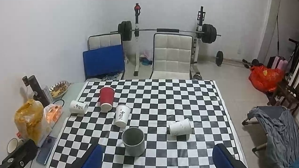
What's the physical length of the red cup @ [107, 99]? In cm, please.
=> 14.3 cm
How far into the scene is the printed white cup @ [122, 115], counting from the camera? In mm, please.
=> 668 mm
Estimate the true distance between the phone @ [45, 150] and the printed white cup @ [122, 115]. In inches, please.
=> 18.0 in
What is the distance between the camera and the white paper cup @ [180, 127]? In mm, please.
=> 625 mm
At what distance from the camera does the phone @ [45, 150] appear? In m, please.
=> 0.552 m
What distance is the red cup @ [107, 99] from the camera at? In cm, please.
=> 74.2 cm
